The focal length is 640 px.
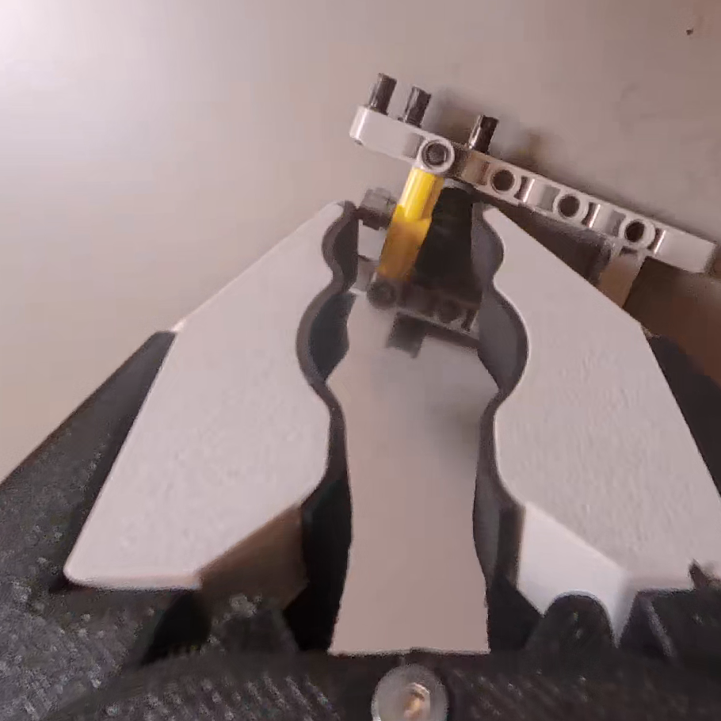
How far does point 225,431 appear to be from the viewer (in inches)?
3.25

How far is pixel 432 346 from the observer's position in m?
0.165

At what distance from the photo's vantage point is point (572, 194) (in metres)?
0.136

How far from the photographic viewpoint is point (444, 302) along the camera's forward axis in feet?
0.474

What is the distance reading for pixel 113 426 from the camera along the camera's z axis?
0.277 feet

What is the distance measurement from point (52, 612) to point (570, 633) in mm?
48

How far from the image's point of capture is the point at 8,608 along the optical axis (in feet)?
0.221

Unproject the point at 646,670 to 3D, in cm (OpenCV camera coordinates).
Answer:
(2.4, 2.5, 5.5)

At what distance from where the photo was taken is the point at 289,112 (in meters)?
0.153

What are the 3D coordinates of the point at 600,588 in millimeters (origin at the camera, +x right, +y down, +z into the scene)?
(25, 22, 66)

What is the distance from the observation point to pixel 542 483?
0.074 m

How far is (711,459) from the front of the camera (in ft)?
0.245

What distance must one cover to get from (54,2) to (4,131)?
0.037 m

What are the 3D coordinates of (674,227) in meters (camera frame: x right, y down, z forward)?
(0.075, -0.032, 0.141)
